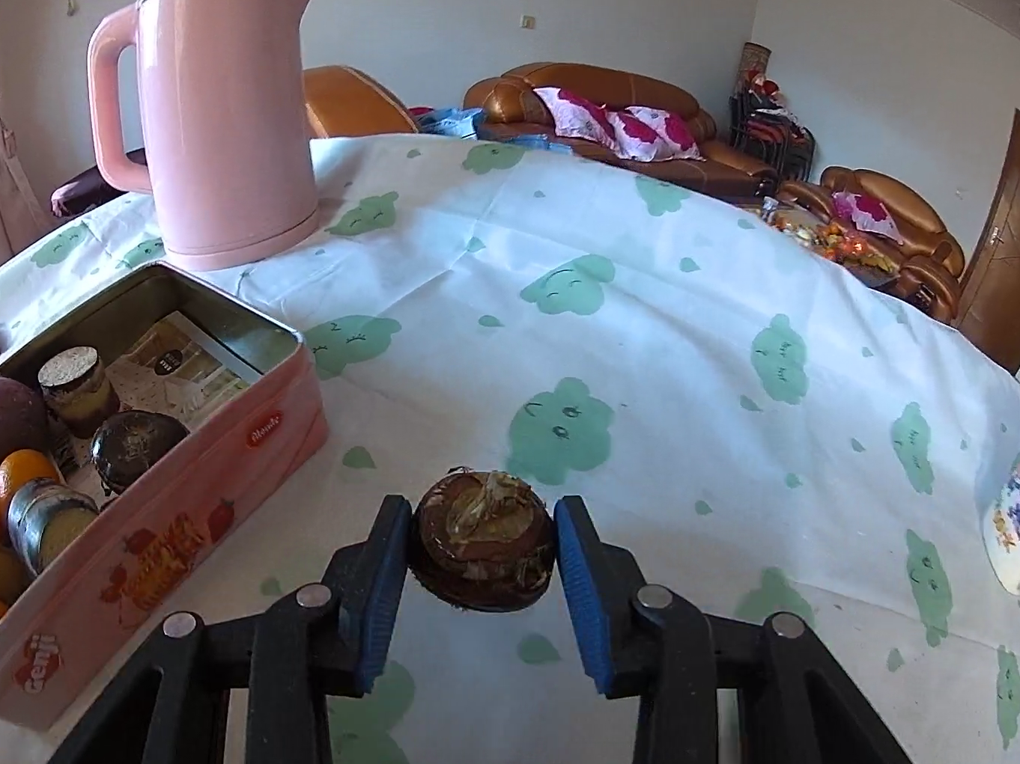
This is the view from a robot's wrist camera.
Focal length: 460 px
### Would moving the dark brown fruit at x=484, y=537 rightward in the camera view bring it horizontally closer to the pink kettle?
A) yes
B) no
B

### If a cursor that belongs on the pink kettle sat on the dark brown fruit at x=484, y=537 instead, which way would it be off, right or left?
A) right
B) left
A

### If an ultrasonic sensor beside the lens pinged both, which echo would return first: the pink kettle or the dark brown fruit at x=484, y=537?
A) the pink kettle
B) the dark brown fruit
B

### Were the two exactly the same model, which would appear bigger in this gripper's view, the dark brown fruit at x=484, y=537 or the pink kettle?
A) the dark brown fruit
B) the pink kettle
A

